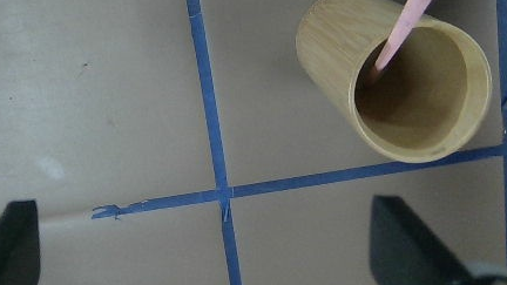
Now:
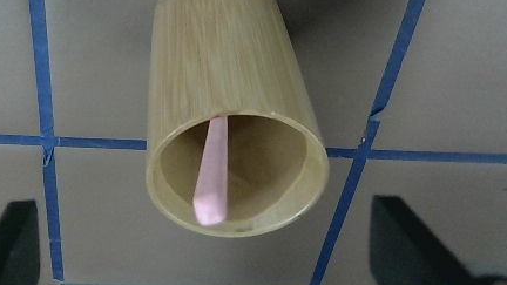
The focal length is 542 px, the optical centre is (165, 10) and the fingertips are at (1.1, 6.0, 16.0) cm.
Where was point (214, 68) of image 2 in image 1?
[373, 18]
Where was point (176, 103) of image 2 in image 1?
[356, 45]
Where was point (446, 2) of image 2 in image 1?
out of view
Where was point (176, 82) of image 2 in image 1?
[347, 38]
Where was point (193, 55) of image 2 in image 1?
[351, 22]
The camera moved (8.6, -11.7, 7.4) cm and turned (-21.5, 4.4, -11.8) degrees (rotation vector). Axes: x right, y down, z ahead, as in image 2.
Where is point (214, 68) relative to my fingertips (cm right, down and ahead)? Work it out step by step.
Match in image 1: (373, 18)
Lens distortion: small
Without the rotation = (373, 18) rotated by (21.5, -4.4, 11.8) degrees = (351, -149)
Disparity in y = -149 - 68 = -217 px
Pixels from centre = -149 - 10 = -159 px
Depth = (focal length * move down - pixels from centre * move ahead) / disparity = (542 * (-11.7) - (-159) * 7.4) / (-217) = (-6341.4 - (-1176.6)) / (-217) = -5164.8 / (-217) = 23.8 cm
Right of the camera = (x - centre x) * depth / focal length = (214 - 165) * 23.8 / 542 = 2.2 cm
Down from the camera = (y - centre y) * depth / focal length = (68 - 10) * 23.8 / 542 = 2.5 cm
Offset = (right, down, depth) - fingertips = (2.2, 2.5, 23.8) - (1.1, 6.0, 16.0) = (1.1, -3.5, 7.8) cm
Between the fingers? no
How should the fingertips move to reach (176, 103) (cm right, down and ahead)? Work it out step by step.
Match in image 1: (356, 45)
Lens distortion: small
Without the rotation = (356, 45) rotated by (21.5, -4.4, 11.8) degrees = (326, -125)
Disparity in y = -125 - 103 = -228 px
Pixels from centre = -125 - 10 = -135 px
Depth = (focal length * move down - pixels from centre * move ahead) / disparity = (542 * (-11.7) - (-135) * 7.4) / (-228) = (-6341.4 - (-999)) / (-228) = -5342.4 / (-228) = 23.4 cm
Right of the camera = (x - centre x) * depth / focal length = (176 - 165) * 23.4 / 542 = 0.5 cm
Down from the camera = (y - centre y) * depth / focal length = (103 - 10) * 23.4 / 542 = 4.0 cm
Offset = (right, down, depth) - fingertips = (0.5, 4.0, 23.4) - (1.1, 6.0, 16.0) = (-0.6, -2.0, 7.4) cm
Between the fingers? no
